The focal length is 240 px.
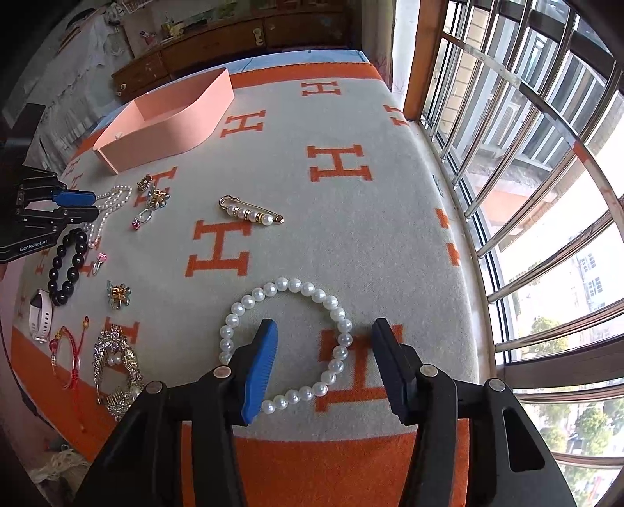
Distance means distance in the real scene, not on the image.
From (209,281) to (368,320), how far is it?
0.292 feet

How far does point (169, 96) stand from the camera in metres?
0.217

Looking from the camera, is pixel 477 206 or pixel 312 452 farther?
pixel 477 206

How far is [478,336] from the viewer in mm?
459

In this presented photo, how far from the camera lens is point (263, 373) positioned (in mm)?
87

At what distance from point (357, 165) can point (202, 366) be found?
15.9 cm

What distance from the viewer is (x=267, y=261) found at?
0.426ft

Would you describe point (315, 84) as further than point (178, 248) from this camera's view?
Yes

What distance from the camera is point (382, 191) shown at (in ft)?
0.482

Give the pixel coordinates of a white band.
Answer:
(40, 316)

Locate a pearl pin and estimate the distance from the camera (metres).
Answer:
[251, 213], 0.141 metres

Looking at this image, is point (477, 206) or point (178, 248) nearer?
point (178, 248)

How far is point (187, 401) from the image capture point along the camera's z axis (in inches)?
2.39

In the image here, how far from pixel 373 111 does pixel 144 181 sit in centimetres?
22.3

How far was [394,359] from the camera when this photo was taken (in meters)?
0.081

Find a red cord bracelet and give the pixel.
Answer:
[70,351]

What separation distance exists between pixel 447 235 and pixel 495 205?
52.8 centimetres

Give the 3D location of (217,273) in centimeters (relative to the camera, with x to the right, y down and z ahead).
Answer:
(-5.8, 0.3, 12.8)

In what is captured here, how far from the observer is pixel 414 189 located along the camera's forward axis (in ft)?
0.482

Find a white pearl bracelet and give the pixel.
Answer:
(284, 339)

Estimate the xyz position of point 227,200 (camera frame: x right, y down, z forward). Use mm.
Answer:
(-62, -46, 148)
